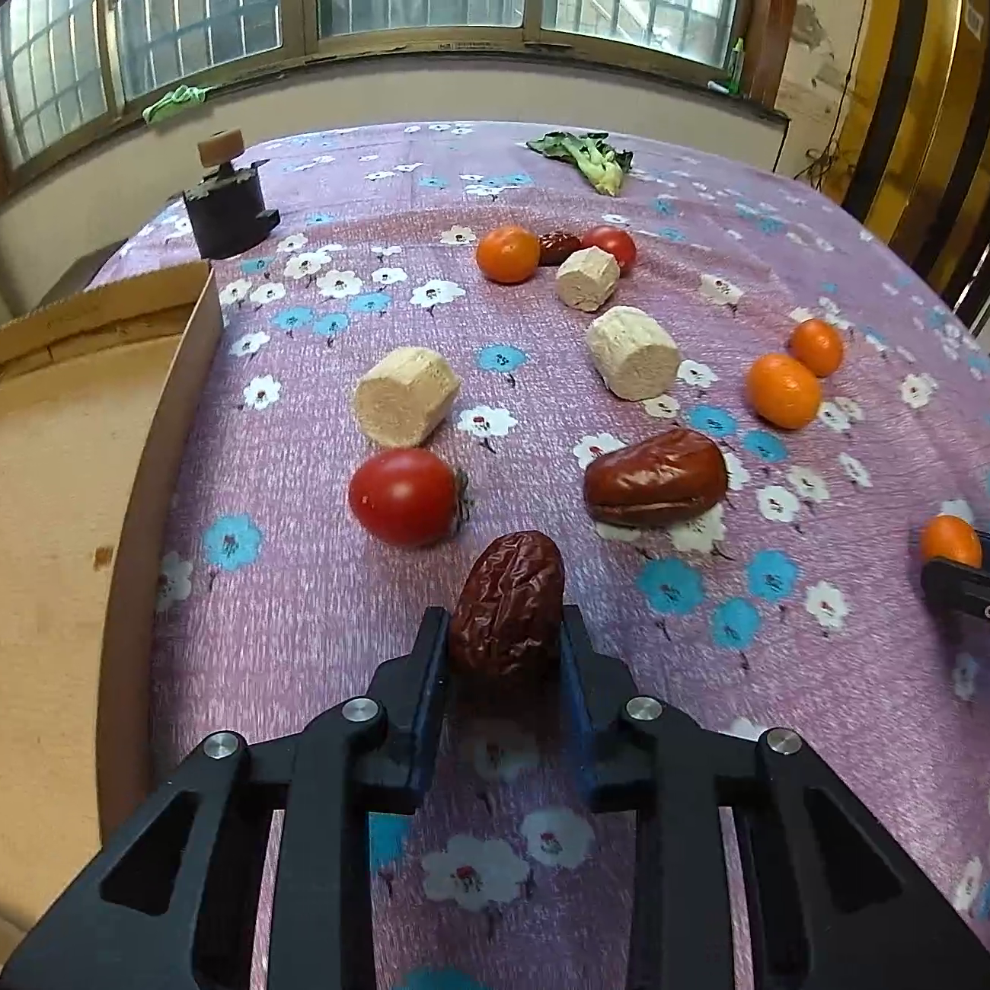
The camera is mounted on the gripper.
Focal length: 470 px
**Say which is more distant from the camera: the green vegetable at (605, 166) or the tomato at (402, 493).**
green vegetable

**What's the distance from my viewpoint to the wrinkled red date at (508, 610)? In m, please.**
0.106

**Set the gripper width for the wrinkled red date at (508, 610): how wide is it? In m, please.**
0.025

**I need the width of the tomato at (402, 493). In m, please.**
0.032

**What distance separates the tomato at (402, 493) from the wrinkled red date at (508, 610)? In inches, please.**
1.7

